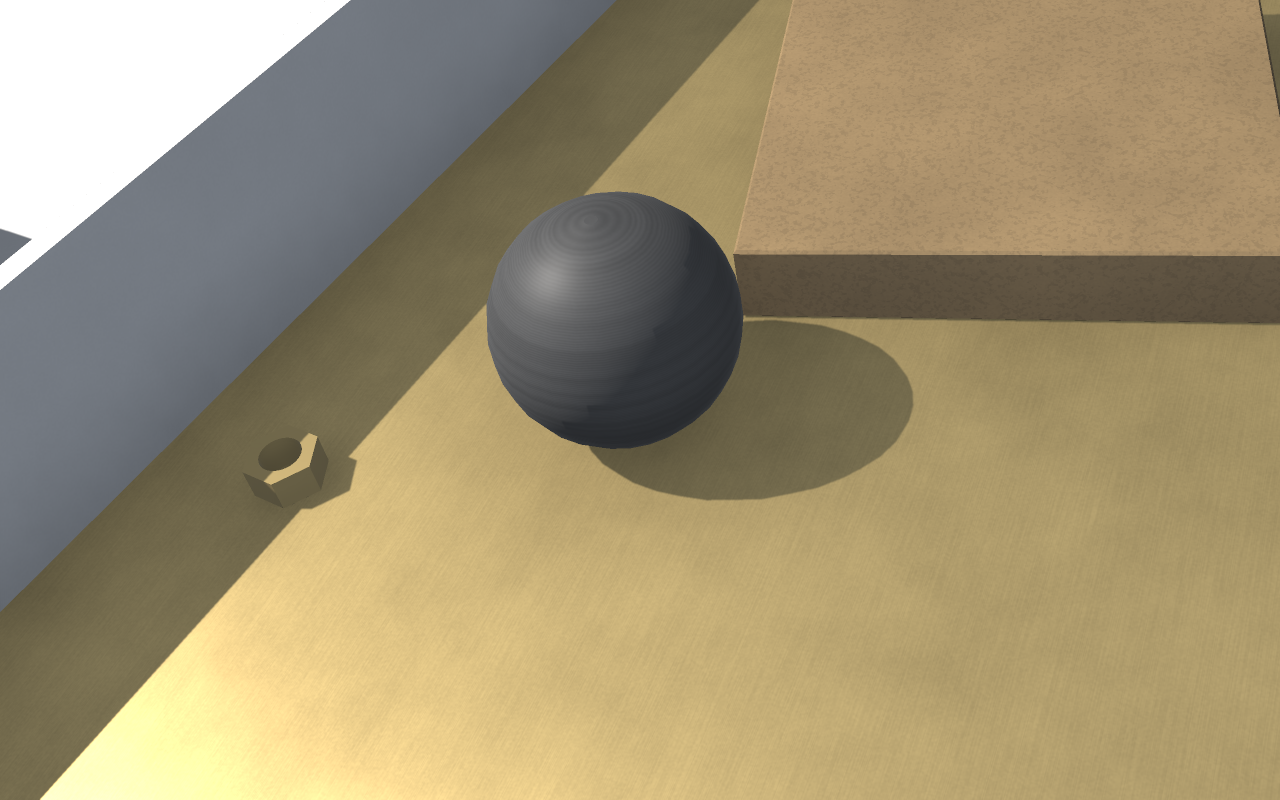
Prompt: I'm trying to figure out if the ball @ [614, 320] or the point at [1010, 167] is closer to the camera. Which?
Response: ball @ [614, 320]

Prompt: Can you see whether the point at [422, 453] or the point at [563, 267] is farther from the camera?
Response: point at [422, 453]

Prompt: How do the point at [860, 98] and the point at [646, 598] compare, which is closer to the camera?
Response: point at [646, 598]

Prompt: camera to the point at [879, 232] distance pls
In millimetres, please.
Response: 389

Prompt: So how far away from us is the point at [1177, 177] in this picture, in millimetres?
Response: 385

